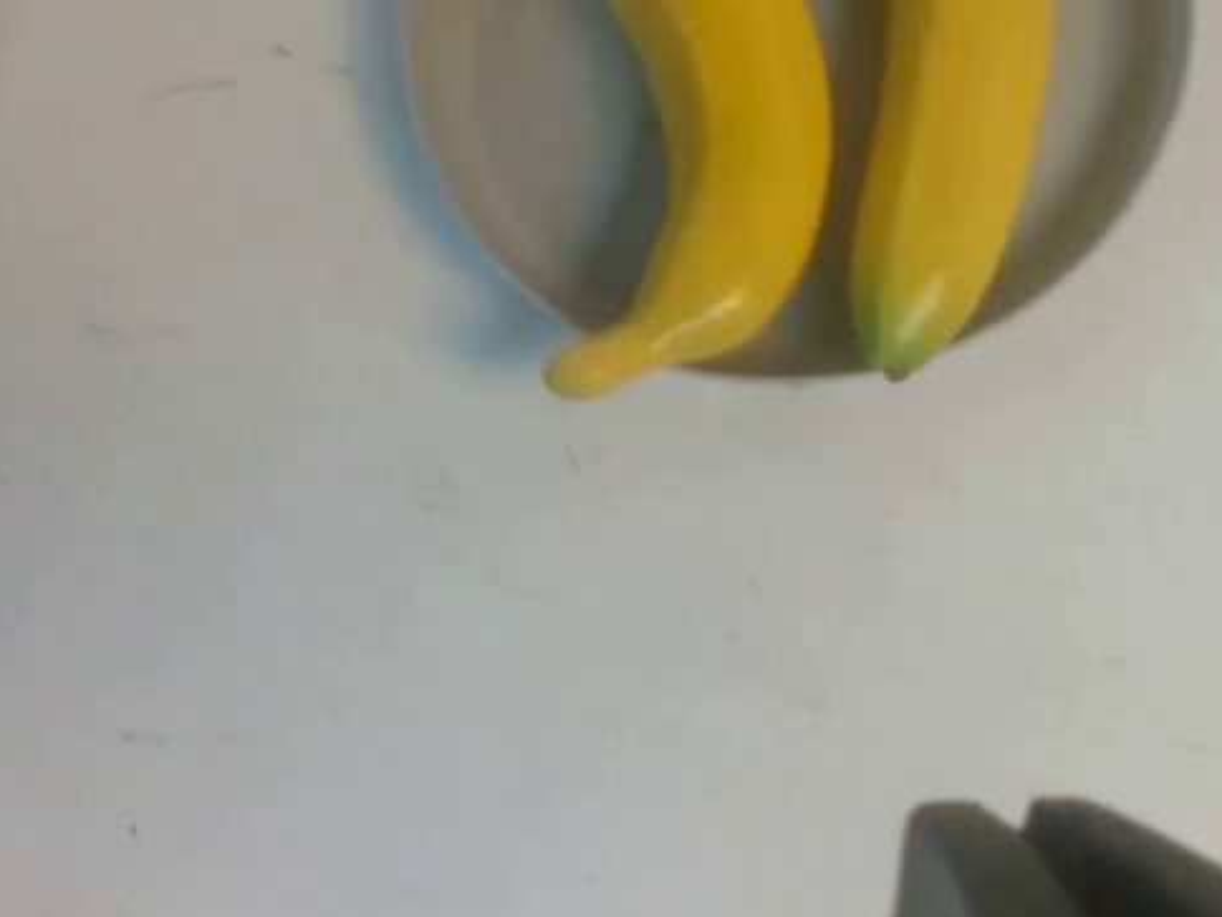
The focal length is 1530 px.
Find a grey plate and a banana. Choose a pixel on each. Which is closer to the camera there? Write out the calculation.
Grey plate: pixel (536, 125), depth ≈ 39.9 cm
Banana: pixel (970, 61), depth ≈ 35.3 cm
Comparison: 35.3 < 39.9
Answer: banana
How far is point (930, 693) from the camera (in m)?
0.380
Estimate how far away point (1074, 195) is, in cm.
38.0
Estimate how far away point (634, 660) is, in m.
0.386
